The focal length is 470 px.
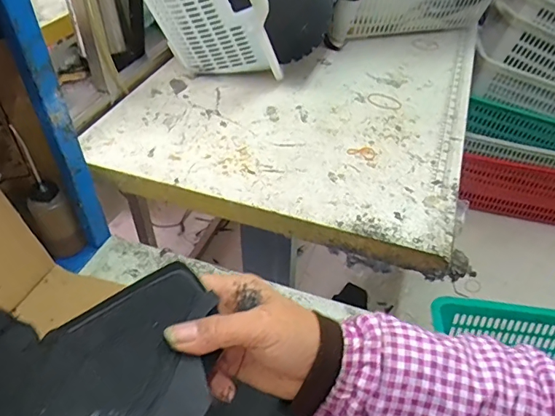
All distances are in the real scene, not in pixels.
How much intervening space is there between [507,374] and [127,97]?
0.68m

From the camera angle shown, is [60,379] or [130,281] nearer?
[60,379]

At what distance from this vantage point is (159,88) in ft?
2.64

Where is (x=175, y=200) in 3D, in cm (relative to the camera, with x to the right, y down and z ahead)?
(-13.8, -1.0, 63.0)

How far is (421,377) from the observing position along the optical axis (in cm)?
31.3

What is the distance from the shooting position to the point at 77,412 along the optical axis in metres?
0.26

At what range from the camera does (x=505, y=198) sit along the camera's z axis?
64.78 inches

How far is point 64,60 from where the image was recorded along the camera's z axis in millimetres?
859

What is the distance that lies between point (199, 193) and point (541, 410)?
0.43 metres

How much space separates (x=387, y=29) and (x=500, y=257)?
96.8 centimetres

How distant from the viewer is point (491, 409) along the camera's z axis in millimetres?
316

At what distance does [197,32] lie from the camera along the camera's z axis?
0.74 m

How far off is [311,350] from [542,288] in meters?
1.48

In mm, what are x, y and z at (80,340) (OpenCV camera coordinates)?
(-118, 79, 280)

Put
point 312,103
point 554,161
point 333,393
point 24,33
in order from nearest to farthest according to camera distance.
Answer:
1. point 333,393
2. point 24,33
3. point 312,103
4. point 554,161

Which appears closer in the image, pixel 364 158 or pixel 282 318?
pixel 282 318

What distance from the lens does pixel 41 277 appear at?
57.4 centimetres

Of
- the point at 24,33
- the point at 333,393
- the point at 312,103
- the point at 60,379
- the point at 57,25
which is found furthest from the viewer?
the point at 57,25

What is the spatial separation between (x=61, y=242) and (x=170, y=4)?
0.39 metres

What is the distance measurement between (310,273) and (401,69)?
729mm

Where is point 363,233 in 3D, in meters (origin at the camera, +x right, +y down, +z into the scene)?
(0.102, 0.031, 0.560)

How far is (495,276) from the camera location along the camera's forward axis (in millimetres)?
1566

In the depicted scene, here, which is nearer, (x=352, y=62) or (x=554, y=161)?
(x=352, y=62)
